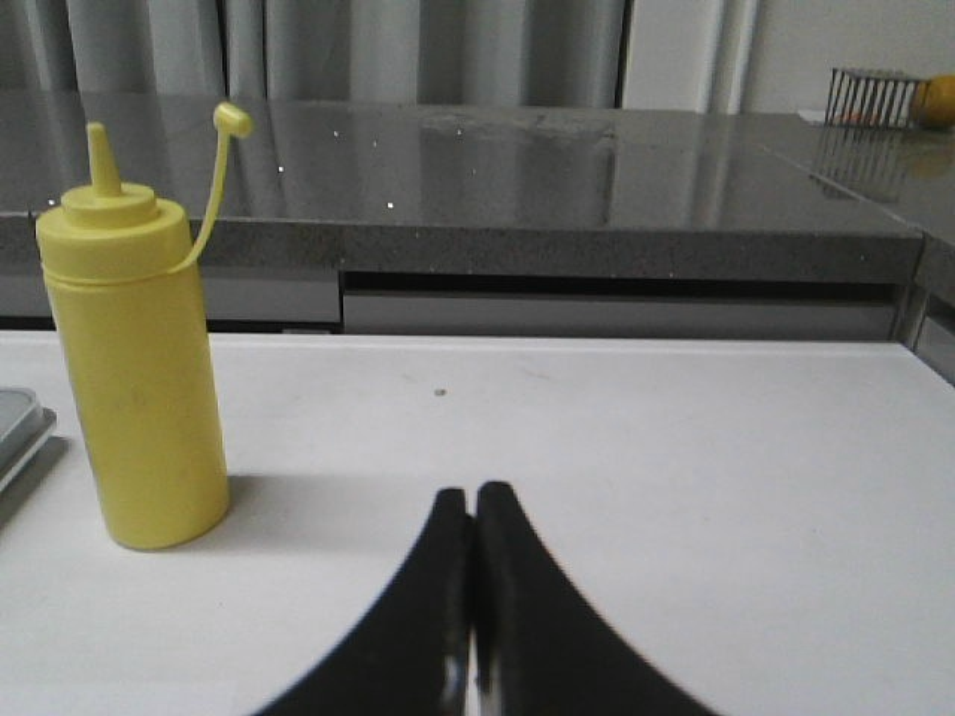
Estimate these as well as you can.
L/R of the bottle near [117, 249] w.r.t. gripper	Left
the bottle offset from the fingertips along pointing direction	0.200 metres
